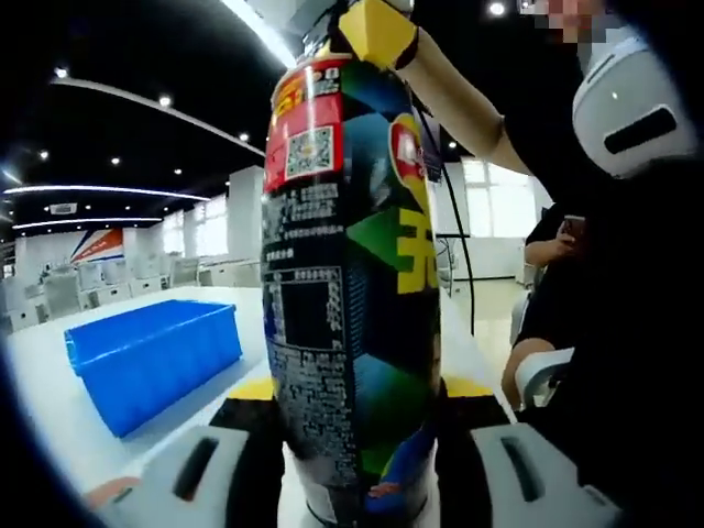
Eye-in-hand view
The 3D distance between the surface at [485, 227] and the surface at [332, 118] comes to 4684 mm.
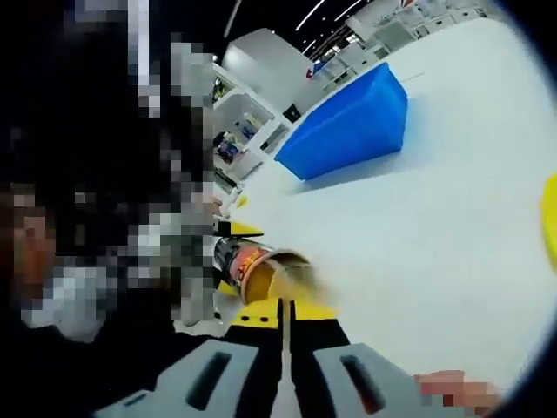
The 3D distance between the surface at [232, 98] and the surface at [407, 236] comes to 1388 mm.
